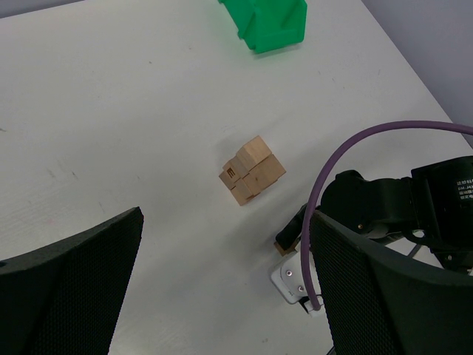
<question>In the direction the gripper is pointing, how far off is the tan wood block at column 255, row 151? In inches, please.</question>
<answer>About 7.0 in.</answer>
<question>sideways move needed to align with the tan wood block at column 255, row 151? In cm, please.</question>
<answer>2.8 cm to the right.</answer>
